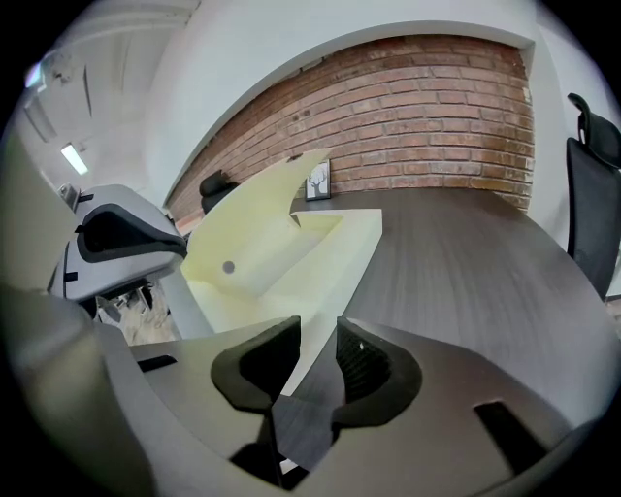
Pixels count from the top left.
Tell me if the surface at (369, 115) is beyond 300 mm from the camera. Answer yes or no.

yes

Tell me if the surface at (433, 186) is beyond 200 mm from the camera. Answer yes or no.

yes

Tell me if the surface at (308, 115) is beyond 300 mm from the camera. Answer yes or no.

yes

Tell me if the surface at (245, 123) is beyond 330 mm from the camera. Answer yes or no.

yes

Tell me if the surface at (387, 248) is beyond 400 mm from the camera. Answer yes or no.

no

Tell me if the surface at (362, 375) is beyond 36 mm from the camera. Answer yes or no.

yes

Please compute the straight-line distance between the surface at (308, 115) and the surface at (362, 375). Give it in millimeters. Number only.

887

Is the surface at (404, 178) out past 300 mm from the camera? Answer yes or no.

yes

